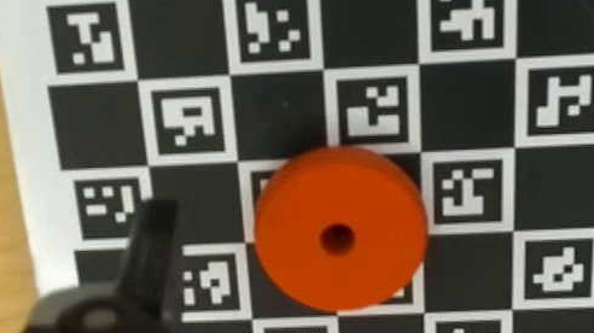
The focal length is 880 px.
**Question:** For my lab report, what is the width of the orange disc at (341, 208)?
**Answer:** 3.7 centimeters

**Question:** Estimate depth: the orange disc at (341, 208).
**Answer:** 18.8 centimeters

